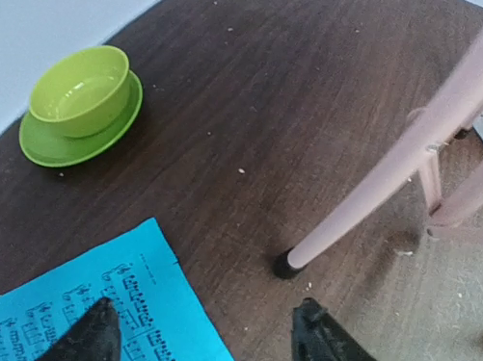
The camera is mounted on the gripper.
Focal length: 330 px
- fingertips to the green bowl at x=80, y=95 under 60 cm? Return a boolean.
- true
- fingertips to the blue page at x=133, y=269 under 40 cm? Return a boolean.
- true
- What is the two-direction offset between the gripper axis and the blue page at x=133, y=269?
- left 5.6 cm; down 9.7 cm
